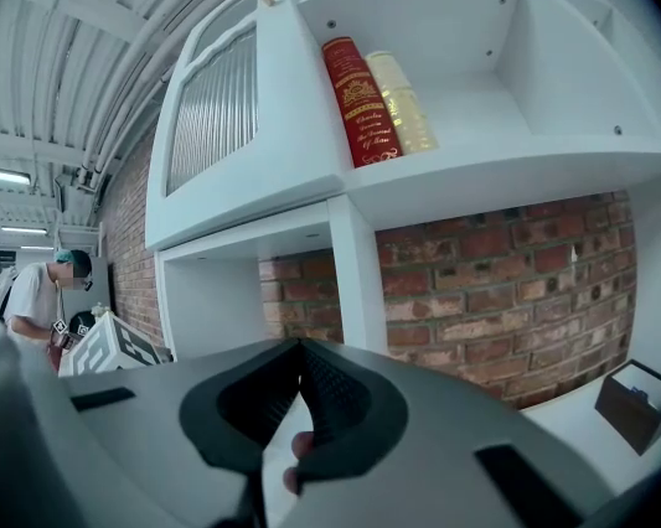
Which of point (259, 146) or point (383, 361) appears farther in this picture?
point (259, 146)

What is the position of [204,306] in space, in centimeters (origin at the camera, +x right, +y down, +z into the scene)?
(-20.8, 7.6, 26.8)

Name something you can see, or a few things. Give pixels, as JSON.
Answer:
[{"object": "brick wall", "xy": [492, 283]}]

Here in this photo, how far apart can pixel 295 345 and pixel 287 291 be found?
40.2 cm

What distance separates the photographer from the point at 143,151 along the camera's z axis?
34.41 inches

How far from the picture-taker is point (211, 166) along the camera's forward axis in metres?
0.143

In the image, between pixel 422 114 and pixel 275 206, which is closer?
pixel 275 206

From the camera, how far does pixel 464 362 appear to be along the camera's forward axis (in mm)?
360

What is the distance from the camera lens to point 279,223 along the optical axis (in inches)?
5.47

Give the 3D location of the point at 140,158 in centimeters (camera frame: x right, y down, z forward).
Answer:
(-147.4, -82.1, 88.6)

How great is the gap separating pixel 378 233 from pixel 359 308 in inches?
12.39

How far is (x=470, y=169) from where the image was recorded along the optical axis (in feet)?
0.333

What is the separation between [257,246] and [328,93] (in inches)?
6.80

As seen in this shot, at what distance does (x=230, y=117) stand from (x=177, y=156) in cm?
10.6

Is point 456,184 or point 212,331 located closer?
point 456,184

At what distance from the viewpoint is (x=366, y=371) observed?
0.070 meters

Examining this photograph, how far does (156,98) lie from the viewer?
734 millimetres

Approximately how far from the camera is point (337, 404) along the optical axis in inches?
2.87
